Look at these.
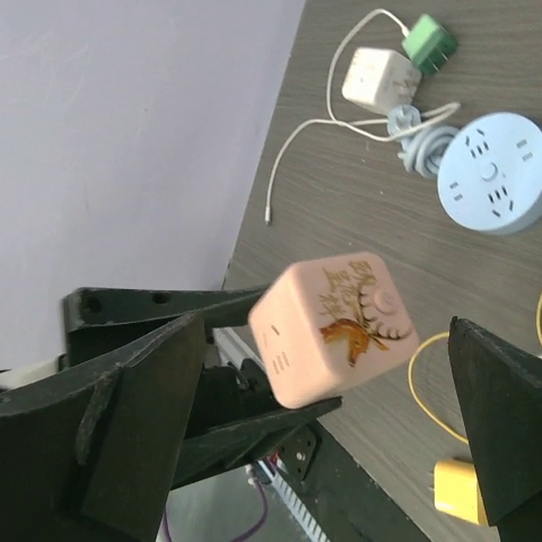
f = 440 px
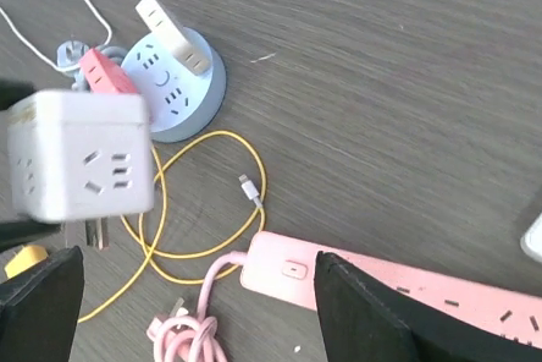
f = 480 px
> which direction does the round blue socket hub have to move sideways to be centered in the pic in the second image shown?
right
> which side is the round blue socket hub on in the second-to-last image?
right
